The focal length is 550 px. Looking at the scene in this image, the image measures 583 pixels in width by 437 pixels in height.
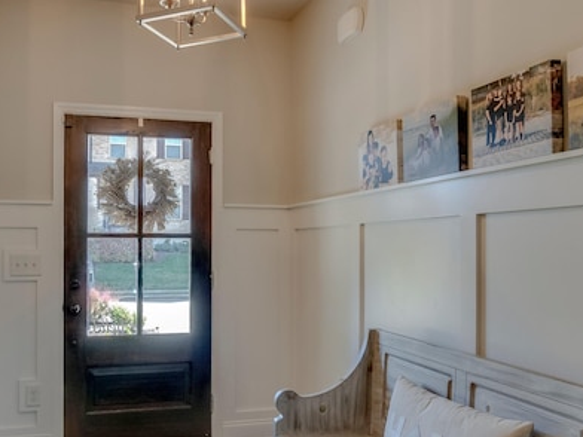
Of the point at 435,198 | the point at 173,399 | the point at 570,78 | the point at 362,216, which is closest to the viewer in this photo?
the point at 570,78

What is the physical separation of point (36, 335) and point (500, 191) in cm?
264

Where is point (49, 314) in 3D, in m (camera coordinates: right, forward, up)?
(-1.47, 3.19, -0.58)

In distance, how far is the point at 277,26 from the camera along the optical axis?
12.8 feet

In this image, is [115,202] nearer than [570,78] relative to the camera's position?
No

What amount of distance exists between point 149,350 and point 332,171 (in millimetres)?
1583

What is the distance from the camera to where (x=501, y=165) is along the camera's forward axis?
199 cm

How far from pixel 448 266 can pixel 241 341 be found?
1.79 meters

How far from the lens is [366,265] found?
2.88m

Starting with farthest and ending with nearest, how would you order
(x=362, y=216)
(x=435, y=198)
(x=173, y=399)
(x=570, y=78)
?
1. (x=173, y=399)
2. (x=362, y=216)
3. (x=435, y=198)
4. (x=570, y=78)

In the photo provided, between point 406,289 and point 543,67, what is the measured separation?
1.07m

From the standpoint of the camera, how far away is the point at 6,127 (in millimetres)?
3180

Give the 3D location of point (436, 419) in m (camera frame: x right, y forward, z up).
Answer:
(0.46, 1.82, -0.65)

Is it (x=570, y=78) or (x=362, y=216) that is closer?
(x=570, y=78)

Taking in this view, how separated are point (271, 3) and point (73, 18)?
125 centimetres

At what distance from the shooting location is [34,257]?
3177 millimetres

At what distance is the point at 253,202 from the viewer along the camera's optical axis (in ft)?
12.3

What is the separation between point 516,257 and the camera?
1.96 metres

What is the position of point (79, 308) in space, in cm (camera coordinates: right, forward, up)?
(-130, 326, -55)

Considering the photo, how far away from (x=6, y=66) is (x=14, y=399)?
2.00 metres

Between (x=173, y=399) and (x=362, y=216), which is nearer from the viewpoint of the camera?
(x=362, y=216)

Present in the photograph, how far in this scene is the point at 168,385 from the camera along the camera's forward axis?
11.3 feet

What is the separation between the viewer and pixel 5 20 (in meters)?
3.22
